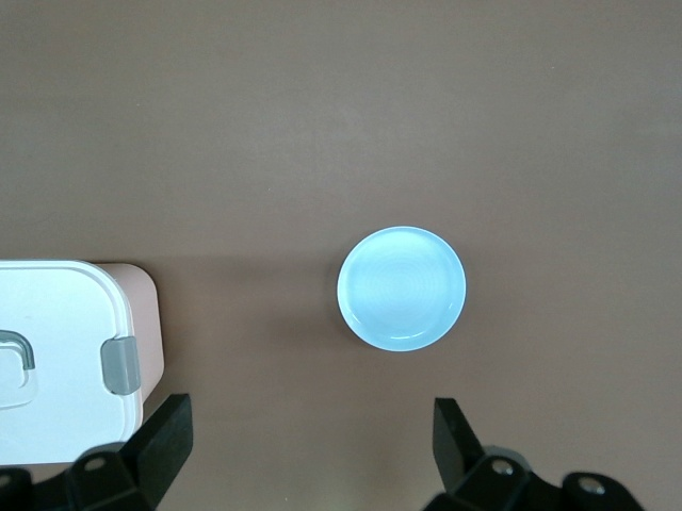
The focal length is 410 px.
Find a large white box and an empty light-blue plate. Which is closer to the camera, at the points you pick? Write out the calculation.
Large white box: pixel (53, 351), depth: about 45.1 cm
Empty light-blue plate: pixel (401, 287), depth: about 60.2 cm
Compare the depths: 45.1 < 60.2
Answer: large white box
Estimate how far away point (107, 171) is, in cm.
57.6
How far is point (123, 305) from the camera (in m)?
0.46
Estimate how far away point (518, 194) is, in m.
0.59
